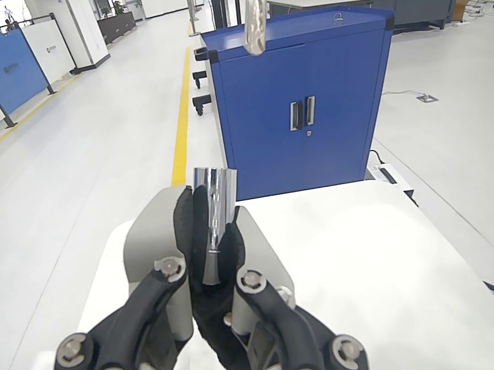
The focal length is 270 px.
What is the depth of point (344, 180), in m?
1.201
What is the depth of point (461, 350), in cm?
29.0
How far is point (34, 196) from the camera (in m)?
1.956
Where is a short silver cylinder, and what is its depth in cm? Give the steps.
Location: (218, 181)
Opposite edges: (212, 285), (215, 168)
Span in the image = sqrt((215 - 212)^2 + (285 - 168)^2) = 117 px
Actual span ≈ 4.7 cm
Depth = focal length * actual span / span in the image = 270 * 4.7 / 117 = 10.8 cm
